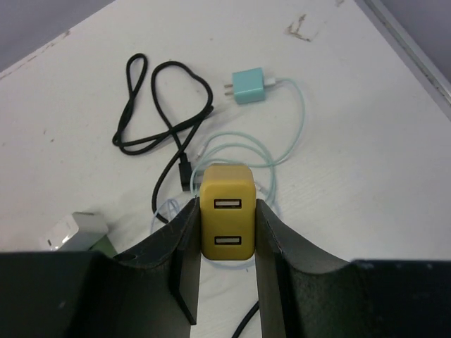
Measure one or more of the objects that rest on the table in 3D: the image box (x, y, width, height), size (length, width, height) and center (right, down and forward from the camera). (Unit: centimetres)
teal usb charger: [225, 68, 51, 36], [6.5, 4.0, 2.8], [3.6, -11.3, 39.1] cm
black cable: [112, 54, 102, 159], [23.6, 15.8, 3.3], [-9.8, -6.2, 41.1] cm

